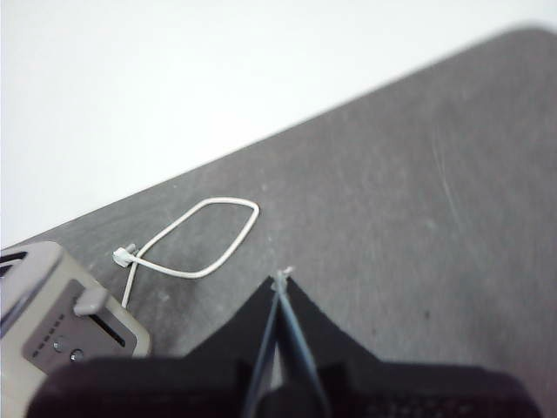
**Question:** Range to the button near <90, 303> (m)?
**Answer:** 0.371 metres

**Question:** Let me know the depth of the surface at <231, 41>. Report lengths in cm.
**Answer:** 72.7 centimetres

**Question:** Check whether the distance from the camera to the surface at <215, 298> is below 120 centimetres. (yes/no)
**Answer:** yes

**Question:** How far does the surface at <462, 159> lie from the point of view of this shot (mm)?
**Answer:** 525 millimetres

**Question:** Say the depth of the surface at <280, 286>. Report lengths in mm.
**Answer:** 119 millimetres

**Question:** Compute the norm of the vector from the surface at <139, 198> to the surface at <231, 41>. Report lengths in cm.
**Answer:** 38.3 centimetres

